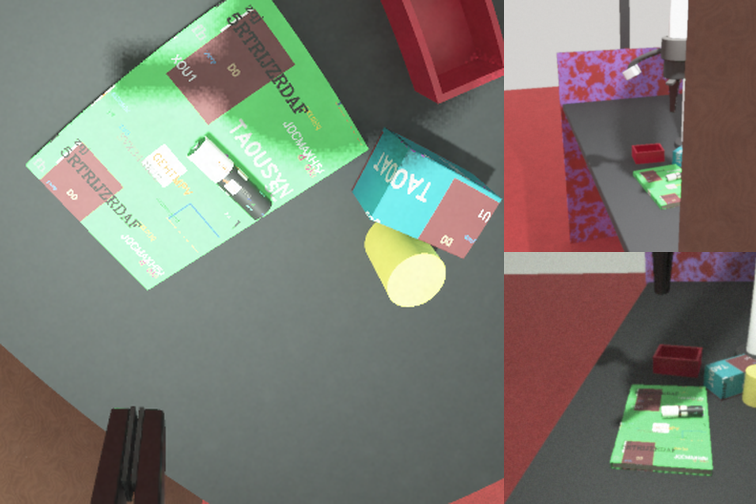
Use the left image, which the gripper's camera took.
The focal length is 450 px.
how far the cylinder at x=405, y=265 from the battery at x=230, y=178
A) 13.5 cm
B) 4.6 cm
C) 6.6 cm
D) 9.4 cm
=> A
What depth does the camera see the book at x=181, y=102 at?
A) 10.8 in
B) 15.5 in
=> A
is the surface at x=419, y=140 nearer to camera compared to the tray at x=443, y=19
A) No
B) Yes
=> A
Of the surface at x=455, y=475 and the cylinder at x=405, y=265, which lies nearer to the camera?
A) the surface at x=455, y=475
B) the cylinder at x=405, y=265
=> B
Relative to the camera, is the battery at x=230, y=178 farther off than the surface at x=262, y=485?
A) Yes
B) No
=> B
